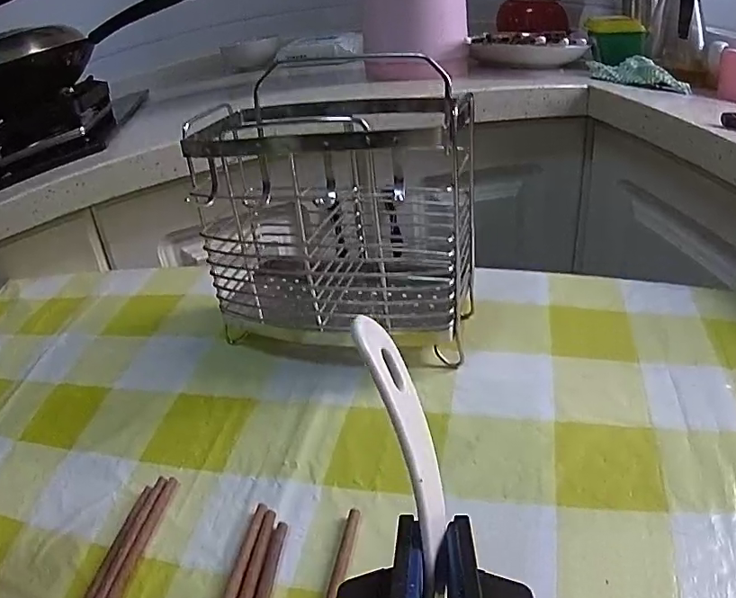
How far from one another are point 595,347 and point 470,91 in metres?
0.356

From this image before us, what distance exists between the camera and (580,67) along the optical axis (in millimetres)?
703

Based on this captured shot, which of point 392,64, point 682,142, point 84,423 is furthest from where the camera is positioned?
point 392,64

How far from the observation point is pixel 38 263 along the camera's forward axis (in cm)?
55.3

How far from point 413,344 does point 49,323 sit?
0.342 meters

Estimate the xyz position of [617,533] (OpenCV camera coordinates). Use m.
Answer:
(0.112, 0.104, 0.215)

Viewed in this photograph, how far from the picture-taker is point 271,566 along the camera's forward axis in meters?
0.221

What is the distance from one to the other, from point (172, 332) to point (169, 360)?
0.118 ft

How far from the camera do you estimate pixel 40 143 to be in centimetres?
67.0

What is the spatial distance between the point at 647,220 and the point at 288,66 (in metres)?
0.634

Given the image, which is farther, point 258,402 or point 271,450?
point 258,402

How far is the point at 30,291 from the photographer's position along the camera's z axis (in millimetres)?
512

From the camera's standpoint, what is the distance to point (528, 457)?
262 mm

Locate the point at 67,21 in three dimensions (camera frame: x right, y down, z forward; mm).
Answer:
(-602, -579, 892)

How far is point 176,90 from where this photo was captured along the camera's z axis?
900mm

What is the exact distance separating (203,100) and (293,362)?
0.530 metres

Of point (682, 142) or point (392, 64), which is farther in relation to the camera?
point (392, 64)

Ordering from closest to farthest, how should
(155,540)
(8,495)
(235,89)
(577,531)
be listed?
(577,531) → (155,540) → (8,495) → (235,89)

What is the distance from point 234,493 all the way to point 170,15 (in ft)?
3.341

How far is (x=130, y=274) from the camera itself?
0.498m

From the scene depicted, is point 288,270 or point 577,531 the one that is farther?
point 288,270

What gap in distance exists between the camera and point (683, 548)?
0.663 feet

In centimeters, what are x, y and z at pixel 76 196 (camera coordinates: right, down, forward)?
(-30.1, -11.7, 51.5)
